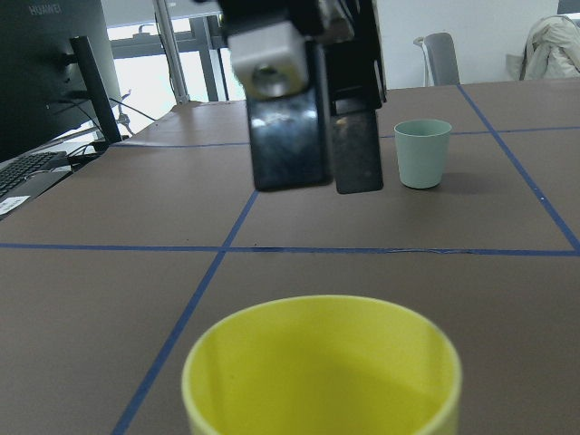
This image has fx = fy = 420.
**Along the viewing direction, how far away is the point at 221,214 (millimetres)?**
Looks like 589 millimetres.

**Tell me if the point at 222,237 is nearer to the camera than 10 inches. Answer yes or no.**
No.

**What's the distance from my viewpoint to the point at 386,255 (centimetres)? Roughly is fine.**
Depth: 49 centimetres.

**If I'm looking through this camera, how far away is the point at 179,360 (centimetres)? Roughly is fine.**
Looks like 36 centimetres.

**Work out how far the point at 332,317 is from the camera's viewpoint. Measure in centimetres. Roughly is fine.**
Roughly 16 centimetres.

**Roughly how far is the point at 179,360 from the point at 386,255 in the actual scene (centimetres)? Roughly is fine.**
They're about 26 centimetres apart.

